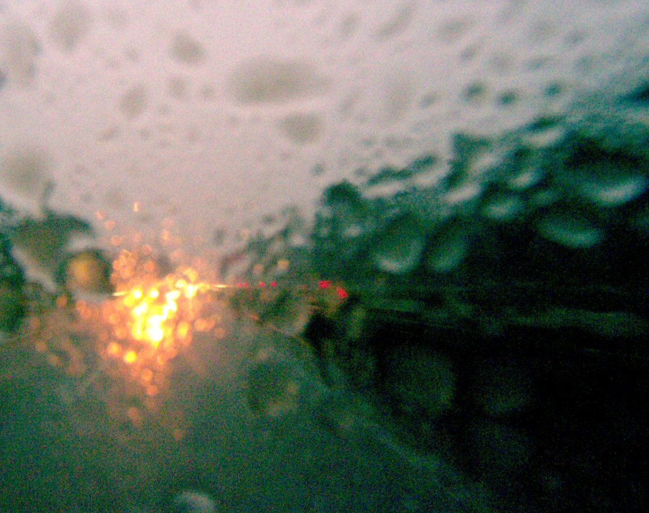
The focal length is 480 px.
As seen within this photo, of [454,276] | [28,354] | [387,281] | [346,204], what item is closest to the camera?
[28,354]

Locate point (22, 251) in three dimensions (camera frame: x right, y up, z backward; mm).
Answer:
(-29841, 729, -42251)

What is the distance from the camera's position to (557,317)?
5.86 m

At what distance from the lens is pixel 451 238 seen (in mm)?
68941

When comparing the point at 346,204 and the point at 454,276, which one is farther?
the point at 346,204

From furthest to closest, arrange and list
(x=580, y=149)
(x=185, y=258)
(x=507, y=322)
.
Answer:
(x=580, y=149)
(x=507, y=322)
(x=185, y=258)

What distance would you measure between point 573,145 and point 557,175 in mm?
11925

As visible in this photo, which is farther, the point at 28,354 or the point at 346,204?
the point at 346,204

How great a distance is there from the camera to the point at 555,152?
4741 cm

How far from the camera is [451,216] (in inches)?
2890

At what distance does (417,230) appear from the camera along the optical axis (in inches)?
2858

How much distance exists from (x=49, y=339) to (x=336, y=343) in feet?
31.1

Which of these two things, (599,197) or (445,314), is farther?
(599,197)

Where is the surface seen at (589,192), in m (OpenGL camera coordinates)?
(20.00, 4.82, -46.69)

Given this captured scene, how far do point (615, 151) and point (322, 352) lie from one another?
45299mm

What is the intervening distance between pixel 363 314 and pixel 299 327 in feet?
7.17

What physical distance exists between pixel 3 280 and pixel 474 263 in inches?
1961

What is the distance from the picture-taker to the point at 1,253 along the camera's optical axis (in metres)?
41.8

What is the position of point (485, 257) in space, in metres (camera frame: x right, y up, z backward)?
(14.21, -0.26, -52.06)

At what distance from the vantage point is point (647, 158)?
47.5 metres

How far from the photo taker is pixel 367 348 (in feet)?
32.2

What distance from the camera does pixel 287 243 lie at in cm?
399

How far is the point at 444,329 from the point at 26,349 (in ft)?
33.1
